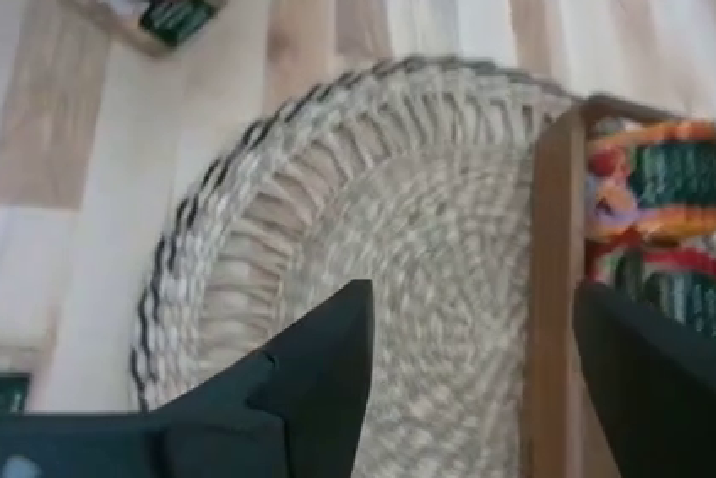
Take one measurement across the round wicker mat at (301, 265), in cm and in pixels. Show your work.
Physical span ~ 20.8 cm
Opposite edges: (158, 245), (526, 298)
Span in the image = sqrt((526 - 158)**2 + (298 - 245)**2) = 372 px
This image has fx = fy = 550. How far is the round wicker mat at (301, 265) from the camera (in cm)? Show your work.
Depth = focal length * physical span / span in the image = 550 * 20.8 / 372 = 30.8 cm
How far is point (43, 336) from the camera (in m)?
0.259
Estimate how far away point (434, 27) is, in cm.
38.6
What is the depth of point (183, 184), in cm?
30.1
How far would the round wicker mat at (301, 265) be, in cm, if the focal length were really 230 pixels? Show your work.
Depth = focal length * physical span / span in the image = 230 * 20.8 / 372 = 12.9 cm
